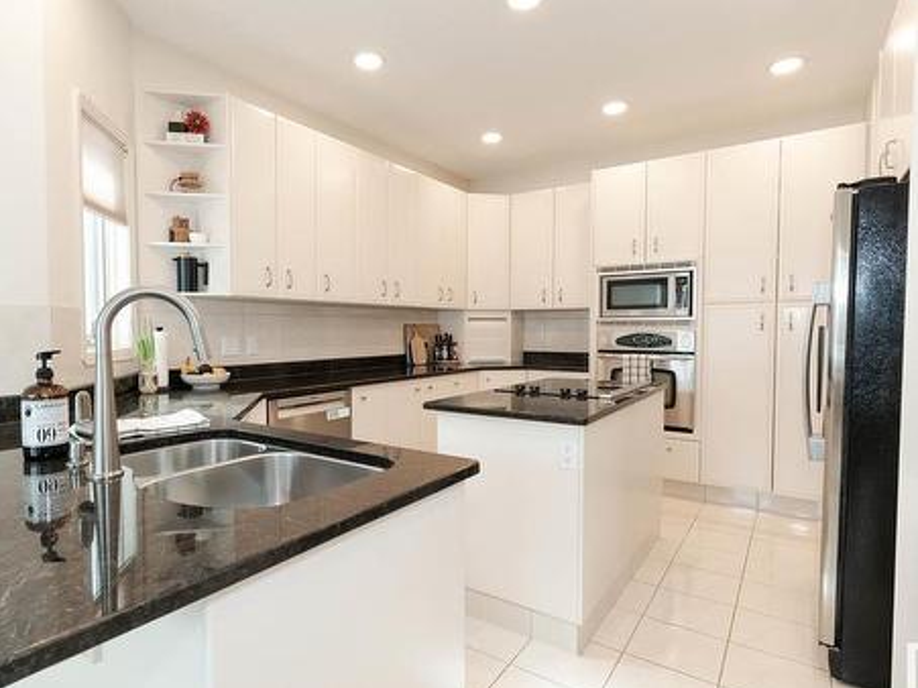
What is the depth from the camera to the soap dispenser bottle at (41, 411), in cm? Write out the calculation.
Opposite edges: (45, 349), (45, 459)
Physical span parallel to the image plane ≈ 25.6 cm
Span in the image = 459 - 349 = 110 px
Focal length ≈ 520 px
Distance from the camera = focal length * physical span / span in the image = 520 * 25.6 / 110 = 121.0 cm
